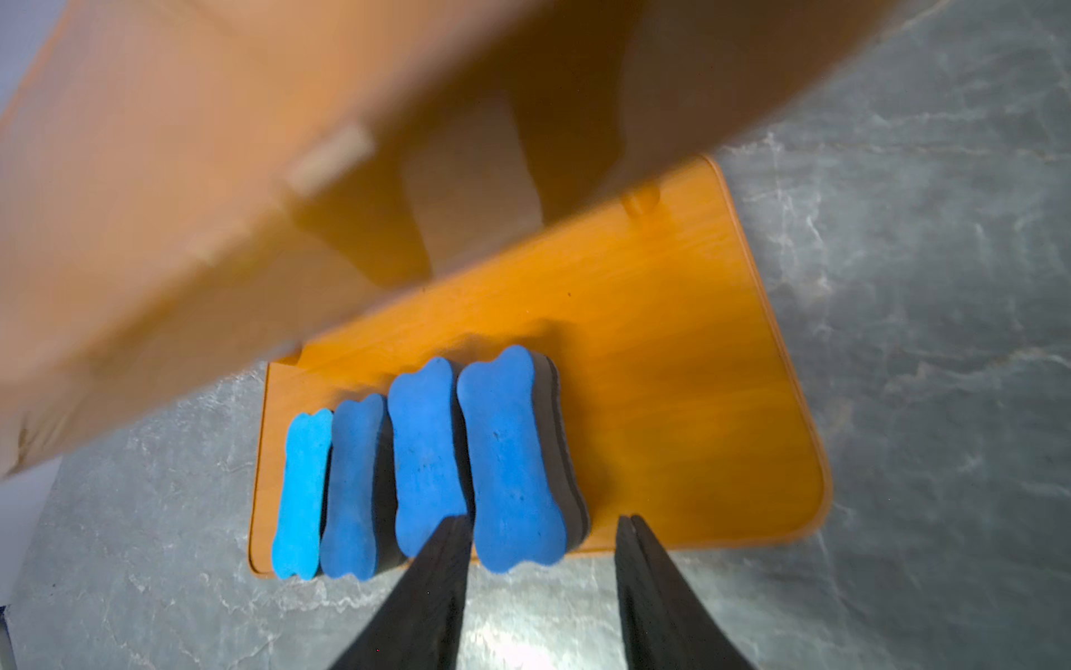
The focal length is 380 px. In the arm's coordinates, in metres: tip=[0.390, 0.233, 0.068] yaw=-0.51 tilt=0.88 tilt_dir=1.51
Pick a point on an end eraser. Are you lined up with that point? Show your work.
End eraser: pixel (516, 464)
Where the gripper would land if lowered straight down: (578, 525)
Error right in the image ≈ -0.018 m
Error up in the image ≈ 0.016 m
Image right, in the arm's axes = (cos(yaw), sin(yaw)) = (cos(-0.51), sin(-0.51)) = (0.873, -0.488)
Image up, in the arm's axes = (-sin(yaw), cos(yaw)) = (0.488, 0.873)
Move = error right × image right + error up × image up = -0.018 × (0.873, -0.488) + 0.016 × (0.488, 0.873) = (-0.008, 0.023) m
Goal = tip + move = (0.390, 0.233) + (-0.008, 0.023) = (0.382, 0.256) m
Length of the move = √((-0.008)² + 0.023²) = 0.024 m
Lined up (within 0.02 m)? 0.024 ≥ 0.02, so no
